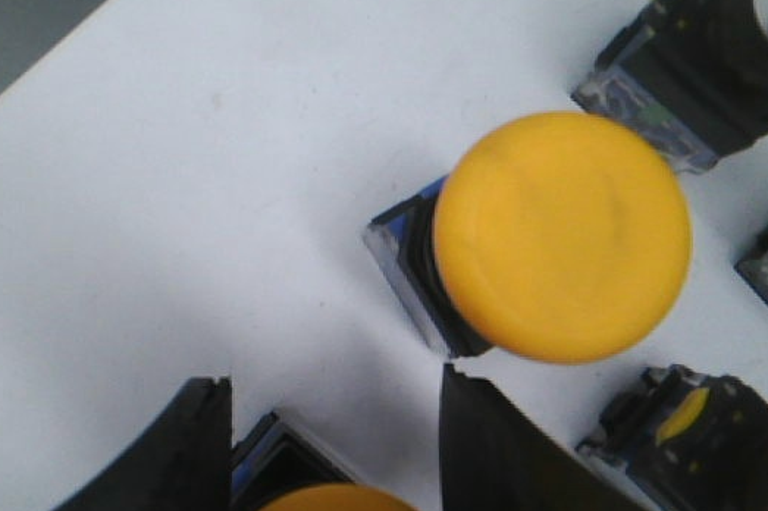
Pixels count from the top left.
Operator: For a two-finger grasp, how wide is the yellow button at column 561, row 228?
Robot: 1.5 inches.
